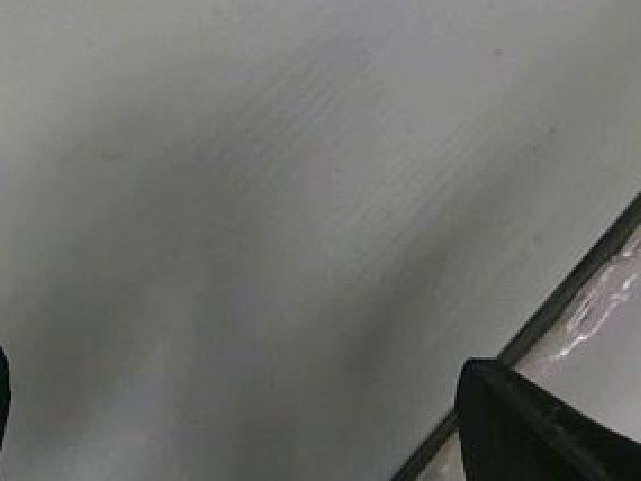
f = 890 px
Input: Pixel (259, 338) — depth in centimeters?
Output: 22.1 centimeters.
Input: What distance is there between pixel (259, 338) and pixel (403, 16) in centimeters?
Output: 9.2 centimeters.
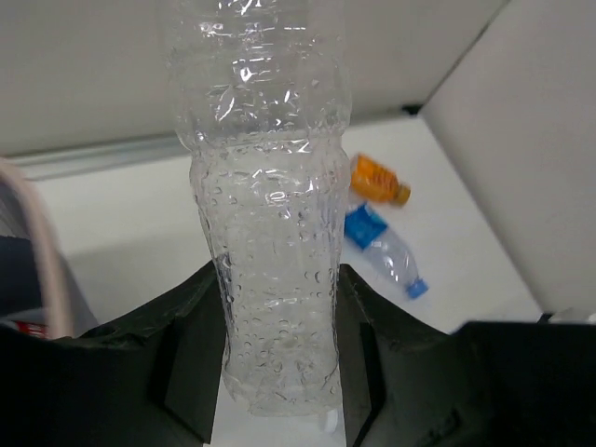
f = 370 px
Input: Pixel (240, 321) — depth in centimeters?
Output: 12.5 centimeters.
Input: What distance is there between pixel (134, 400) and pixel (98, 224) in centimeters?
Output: 52.9 centimeters.
